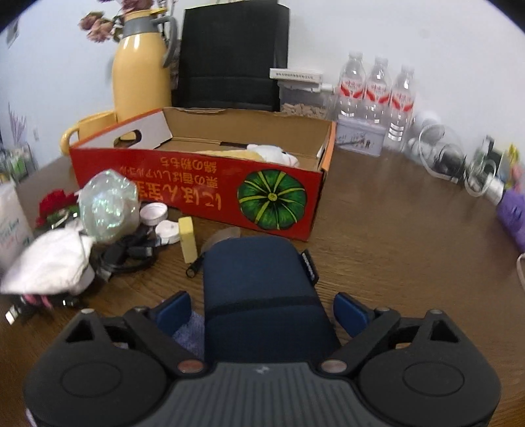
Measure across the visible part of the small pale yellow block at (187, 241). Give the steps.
True size ≈ 3.7 cm
Edges: (183, 217), (191, 262)
Apparent size = √((191 - 183)² + (262 - 217)²) = 46 px
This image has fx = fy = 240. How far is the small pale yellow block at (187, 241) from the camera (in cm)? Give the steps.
Distance = focal length × true size / apparent size = 240 × 3.7 / 46 = 19.3 cm
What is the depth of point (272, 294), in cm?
13.1
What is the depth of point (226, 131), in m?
0.401
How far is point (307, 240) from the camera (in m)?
0.222
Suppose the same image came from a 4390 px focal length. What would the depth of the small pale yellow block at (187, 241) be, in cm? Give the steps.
Distance = focal length × true size / apparent size = 4390 × 3.7 / 46 = 353.1 cm
